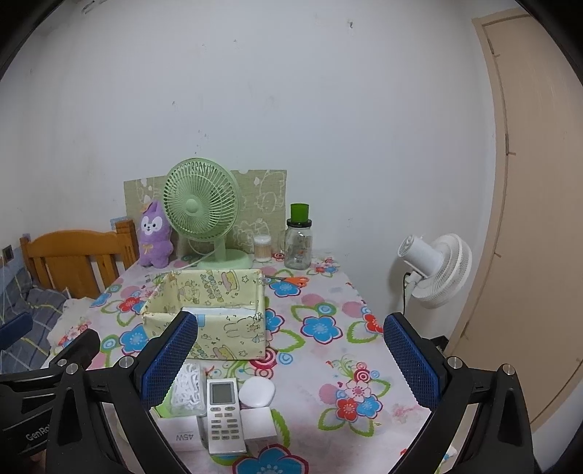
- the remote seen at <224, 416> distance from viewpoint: 21.9 centimeters
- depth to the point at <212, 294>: 44.0 centimeters
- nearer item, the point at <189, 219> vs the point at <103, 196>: The point at <189, 219>
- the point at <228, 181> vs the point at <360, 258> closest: The point at <228, 181>
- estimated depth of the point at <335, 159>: 70.3 centimeters
